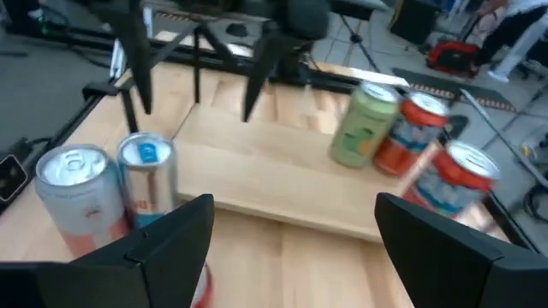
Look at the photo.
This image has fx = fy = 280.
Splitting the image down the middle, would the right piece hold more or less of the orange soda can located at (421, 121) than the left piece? More
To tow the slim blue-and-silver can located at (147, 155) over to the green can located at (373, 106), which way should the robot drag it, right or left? Right
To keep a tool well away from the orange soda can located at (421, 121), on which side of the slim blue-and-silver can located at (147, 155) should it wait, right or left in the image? Left
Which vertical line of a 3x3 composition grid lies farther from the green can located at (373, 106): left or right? Left
